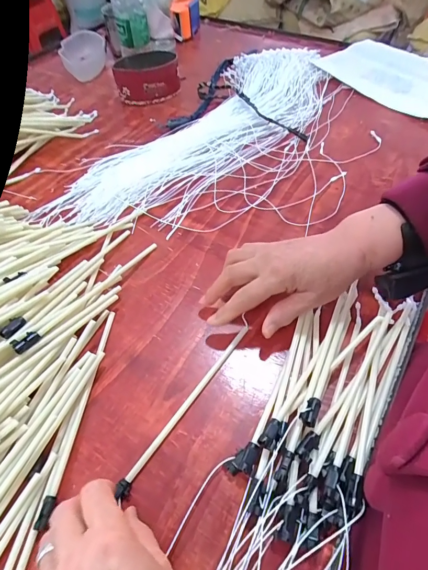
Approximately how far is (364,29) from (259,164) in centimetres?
228.5

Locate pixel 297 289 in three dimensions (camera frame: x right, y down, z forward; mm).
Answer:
(79, 5, 330)

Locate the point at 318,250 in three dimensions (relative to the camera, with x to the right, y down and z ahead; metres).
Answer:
(0.098, -0.033, 0.329)

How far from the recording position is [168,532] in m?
0.270

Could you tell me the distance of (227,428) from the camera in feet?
1.037

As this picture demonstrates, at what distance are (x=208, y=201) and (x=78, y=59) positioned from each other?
0.600 m

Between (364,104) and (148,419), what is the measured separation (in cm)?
63.2

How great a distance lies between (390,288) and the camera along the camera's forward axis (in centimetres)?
34.0

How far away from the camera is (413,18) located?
6.879ft

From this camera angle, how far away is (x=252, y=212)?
47.8cm

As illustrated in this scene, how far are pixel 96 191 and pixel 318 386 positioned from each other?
15.35 inches

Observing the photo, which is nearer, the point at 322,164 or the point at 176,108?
the point at 322,164

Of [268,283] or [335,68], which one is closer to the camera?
[268,283]

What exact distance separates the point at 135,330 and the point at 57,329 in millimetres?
78

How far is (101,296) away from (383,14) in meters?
2.546

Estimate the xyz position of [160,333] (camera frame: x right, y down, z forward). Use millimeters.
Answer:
(-58, 52, 377)

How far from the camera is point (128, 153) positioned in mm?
554

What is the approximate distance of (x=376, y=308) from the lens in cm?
38.5

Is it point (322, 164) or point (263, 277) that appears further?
point (322, 164)

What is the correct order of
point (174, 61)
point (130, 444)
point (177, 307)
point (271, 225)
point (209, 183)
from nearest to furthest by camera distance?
1. point (130, 444)
2. point (177, 307)
3. point (271, 225)
4. point (209, 183)
5. point (174, 61)

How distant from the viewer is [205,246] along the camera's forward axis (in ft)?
1.475

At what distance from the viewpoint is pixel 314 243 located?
33.8 centimetres

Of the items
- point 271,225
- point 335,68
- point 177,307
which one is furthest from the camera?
point 335,68
